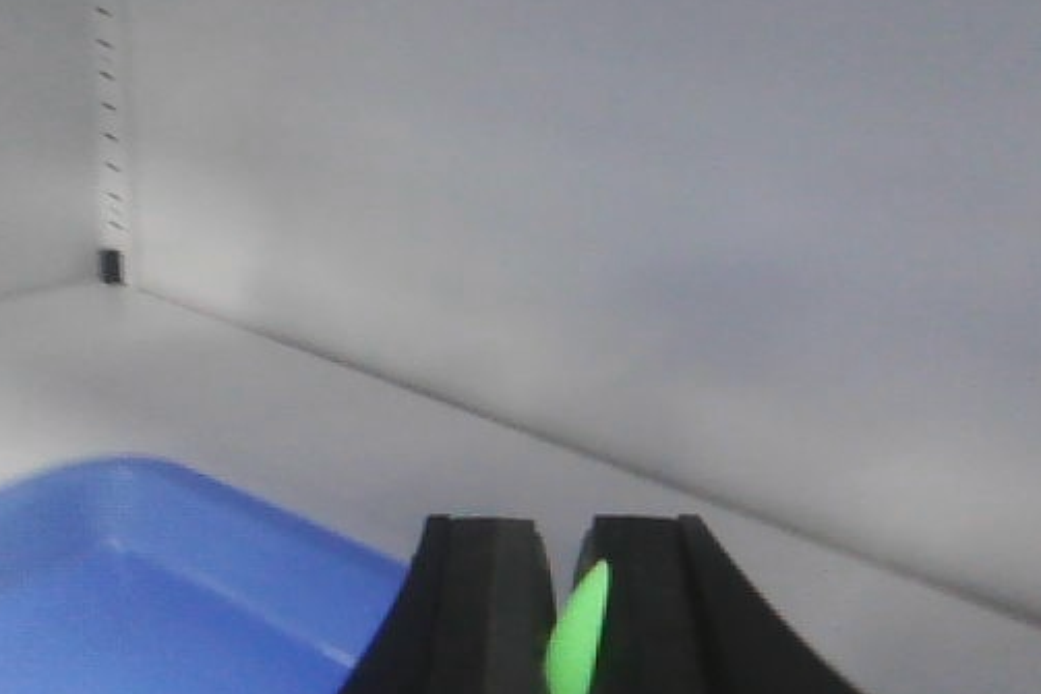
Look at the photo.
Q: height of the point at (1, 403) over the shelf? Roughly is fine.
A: 0.00 m
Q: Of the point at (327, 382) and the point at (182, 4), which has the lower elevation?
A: the point at (327, 382)
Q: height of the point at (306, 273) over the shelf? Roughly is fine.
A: 0.05 m
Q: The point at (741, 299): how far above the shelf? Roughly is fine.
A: 0.10 m
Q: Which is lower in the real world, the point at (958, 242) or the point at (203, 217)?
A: the point at (203, 217)
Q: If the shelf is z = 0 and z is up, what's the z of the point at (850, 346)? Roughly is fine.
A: 0.09 m
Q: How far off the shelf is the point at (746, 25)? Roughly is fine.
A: 0.22 m
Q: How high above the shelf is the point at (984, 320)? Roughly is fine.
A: 0.12 m
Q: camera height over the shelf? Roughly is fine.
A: 0.24 m
